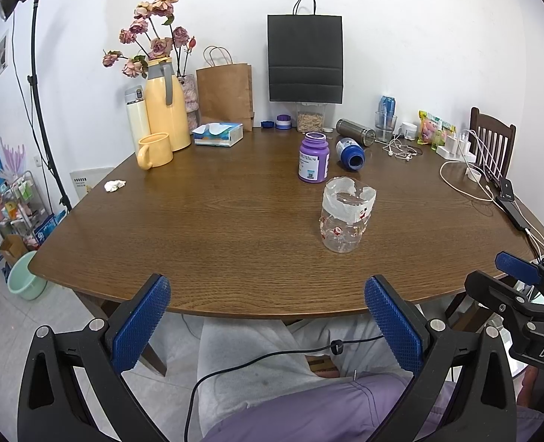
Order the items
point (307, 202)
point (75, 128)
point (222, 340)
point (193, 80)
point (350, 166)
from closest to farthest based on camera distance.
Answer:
point (222, 340)
point (307, 202)
point (350, 166)
point (193, 80)
point (75, 128)

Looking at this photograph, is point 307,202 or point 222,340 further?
point 307,202

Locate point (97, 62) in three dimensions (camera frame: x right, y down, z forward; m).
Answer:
(-0.818, -0.730, 0.642)

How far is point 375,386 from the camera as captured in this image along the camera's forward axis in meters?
0.195

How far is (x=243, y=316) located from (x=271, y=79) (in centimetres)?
71.4

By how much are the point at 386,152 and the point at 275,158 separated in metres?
0.376

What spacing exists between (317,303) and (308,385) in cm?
15.2

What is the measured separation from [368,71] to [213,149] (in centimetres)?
67.9

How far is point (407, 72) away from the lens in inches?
27.24

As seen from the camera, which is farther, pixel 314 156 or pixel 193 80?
pixel 193 80

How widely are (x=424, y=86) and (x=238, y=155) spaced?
876 millimetres

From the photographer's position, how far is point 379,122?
74.5cm

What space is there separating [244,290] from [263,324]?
0.148 metres

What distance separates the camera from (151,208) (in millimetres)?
407

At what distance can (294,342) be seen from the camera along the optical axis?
383 mm

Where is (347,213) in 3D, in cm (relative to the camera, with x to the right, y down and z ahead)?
(9.1, -0.8, 26.8)

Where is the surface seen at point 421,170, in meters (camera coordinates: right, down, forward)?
(0.438, -0.141, 0.561)

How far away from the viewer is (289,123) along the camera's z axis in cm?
82.4

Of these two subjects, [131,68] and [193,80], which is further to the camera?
[193,80]

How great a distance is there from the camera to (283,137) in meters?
0.745

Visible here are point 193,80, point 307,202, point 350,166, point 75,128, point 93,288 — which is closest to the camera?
point 93,288

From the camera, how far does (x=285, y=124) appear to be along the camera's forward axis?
0.821 meters

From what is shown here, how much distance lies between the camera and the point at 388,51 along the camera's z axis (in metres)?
0.649
